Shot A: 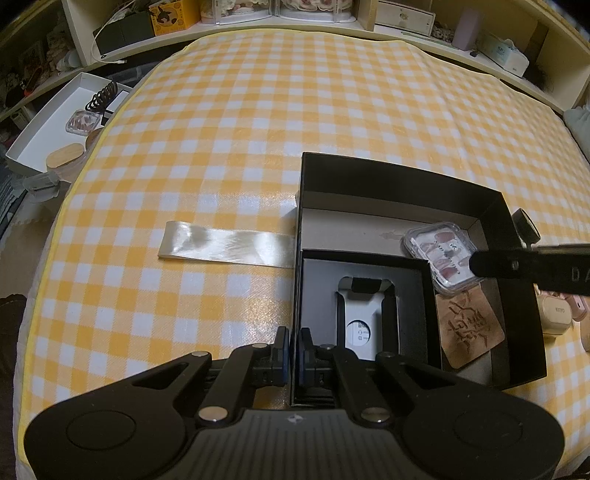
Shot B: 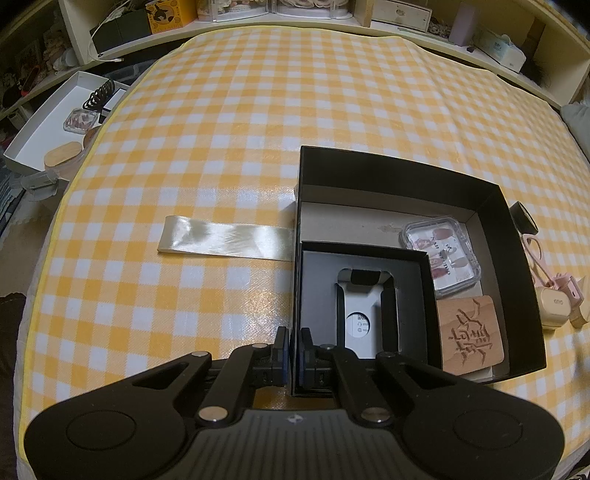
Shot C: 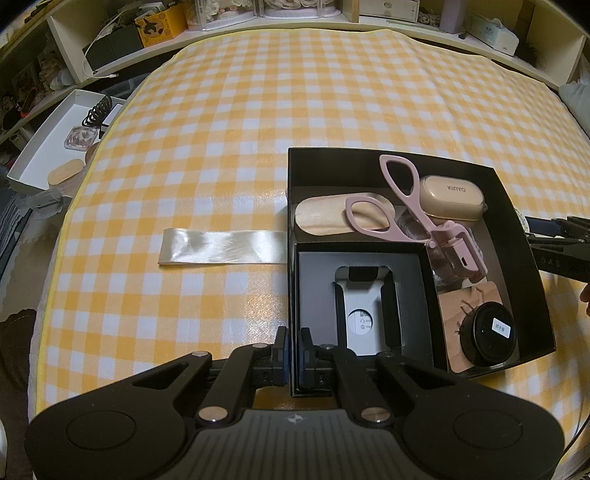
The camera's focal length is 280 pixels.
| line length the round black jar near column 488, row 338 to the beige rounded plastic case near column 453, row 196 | 119 millimeters |
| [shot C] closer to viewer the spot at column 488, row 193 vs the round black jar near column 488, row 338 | The round black jar near column 488, row 338 |
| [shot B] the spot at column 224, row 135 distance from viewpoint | 281 millimeters |
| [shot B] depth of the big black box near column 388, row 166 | 211 millimeters |
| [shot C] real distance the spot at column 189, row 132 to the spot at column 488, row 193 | 346 millimeters |
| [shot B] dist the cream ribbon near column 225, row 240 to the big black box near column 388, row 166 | 153 millimeters |
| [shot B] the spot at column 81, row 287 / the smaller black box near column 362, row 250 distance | 252 millimeters |
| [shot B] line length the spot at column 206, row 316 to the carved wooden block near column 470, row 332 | 220 millimeters |
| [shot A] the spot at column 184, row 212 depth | 244 millimeters |
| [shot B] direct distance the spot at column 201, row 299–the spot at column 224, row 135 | 189 millimeters |
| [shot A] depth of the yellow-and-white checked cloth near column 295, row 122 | 299 millimeters |
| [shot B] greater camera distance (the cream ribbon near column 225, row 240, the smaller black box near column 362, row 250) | The cream ribbon |
